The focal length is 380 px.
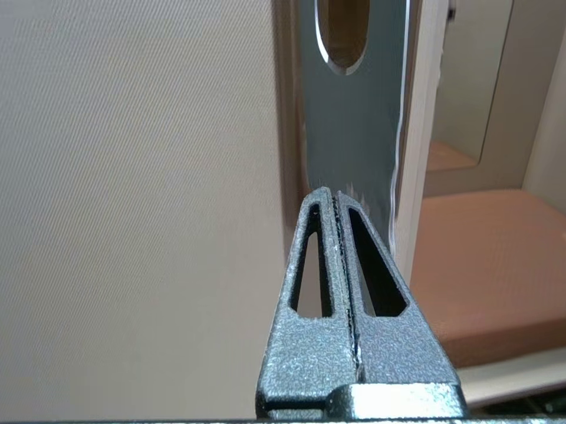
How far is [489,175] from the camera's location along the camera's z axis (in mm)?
994

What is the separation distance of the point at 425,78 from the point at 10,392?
0.360m

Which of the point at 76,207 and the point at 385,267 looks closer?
the point at 385,267

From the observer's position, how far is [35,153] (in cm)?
21.2

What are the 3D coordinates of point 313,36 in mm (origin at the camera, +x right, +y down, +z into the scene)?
(16, -90, 199)

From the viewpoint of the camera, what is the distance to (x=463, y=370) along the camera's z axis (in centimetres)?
62.1

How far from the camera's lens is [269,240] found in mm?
268

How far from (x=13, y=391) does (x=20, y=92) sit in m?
0.219

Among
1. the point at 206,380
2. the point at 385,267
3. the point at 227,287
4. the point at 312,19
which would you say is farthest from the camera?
the point at 206,380

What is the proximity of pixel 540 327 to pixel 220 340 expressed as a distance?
0.566 metres

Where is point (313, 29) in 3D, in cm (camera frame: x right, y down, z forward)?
(1.6, -9.3, 19.8)

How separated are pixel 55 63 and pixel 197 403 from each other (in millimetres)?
278

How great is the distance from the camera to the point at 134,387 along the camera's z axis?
30.8 centimetres

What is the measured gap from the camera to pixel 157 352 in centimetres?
29.6

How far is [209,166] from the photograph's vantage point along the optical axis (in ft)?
0.769

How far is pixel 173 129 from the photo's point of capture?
22.0cm

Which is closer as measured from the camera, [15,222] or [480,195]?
[15,222]

